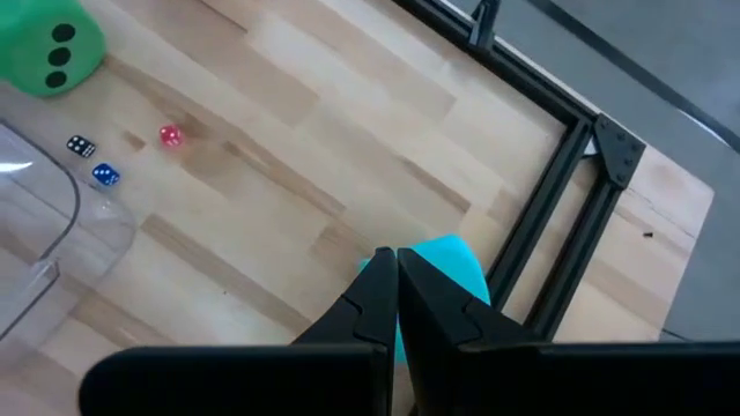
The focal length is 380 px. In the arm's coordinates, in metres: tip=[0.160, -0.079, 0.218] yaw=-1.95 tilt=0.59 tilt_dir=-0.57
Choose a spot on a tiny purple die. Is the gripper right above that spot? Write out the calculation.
Tiny purple die: at (106, 175)
Where the gripper would land: (347, 284)
Gap right in the image: about -0.204 m
Gap up in the image: about 0.088 m
Image right, in the arm's axes = (cos(yaw), sin(yaw)) = (cos(-1.95), sin(-1.95)) = (-0.370, -0.929)
Image up, in the arm's axes = (-sin(yaw), cos(yaw)) = (0.929, -0.370)
Move = gap right * image right + gap up * image up = -0.204 * (-0.370, -0.929) + 0.088 * (0.929, -0.370) = (0.157, 0.157) m
New position = tip + move = (0.160, -0.079) + (0.157, 0.157) = (0.317, 0.078) m
Length of the move = sqrt(0.157^2 + 0.157^2) = 0.222 m
Lined up (within 0.02 m)? 0.222 >= 0.02, so no
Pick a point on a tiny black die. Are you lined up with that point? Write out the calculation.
Tiny black die: at (81, 145)
Where the gripper would land: (347, 284)
Gap right in the image: about -0.229 m
Gap up in the image: about 0.115 m
Image right, in the arm's axes = (cos(yaw), sin(yaw)) = (cos(-1.95), sin(-1.95)) = (-0.370, -0.929)
Image up, in the arm's axes = (-sin(yaw), cos(yaw)) = (0.929, -0.370)
Move = gap right * image right + gap up * image up = -0.229 * (-0.370, -0.929) + 0.115 * (0.929, -0.370) = (0.192, 0.170) m
New position = tip + move = (0.160, -0.079) + (0.192, 0.170) = (0.352, 0.091) m
Length of the move = sqrt(0.192^2 + 0.170^2) = 0.256 m
Lined up (within 0.02 m)? 0.256 >= 0.02, so no
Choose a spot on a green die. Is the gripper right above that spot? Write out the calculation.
Green die: at (52, 41)
Where the gripper would land: (347, 284)
Gap right in the image: about -0.232 m
Gap up in the image: about 0.179 m
Image right, in the arm's axes = (cos(yaw), sin(yaw)) = (cos(-1.95), sin(-1.95)) = (-0.370, -0.929)
Image up, in the arm's axes = (-sin(yaw), cos(yaw)) = (0.929, -0.370)
Move = gap right * image right + gap up * image up = -0.232 * (-0.370, -0.929) + 0.179 * (0.929, -0.370) = (0.252, 0.149) m
New position = tip + move = (0.160, -0.079) + (0.252, 0.149) = (0.412, 0.070) m
Length of the move = sqrt(0.252^2 + 0.149^2) = 0.293 m
Lined up (within 0.02 m)? 0.293 >= 0.02, so no
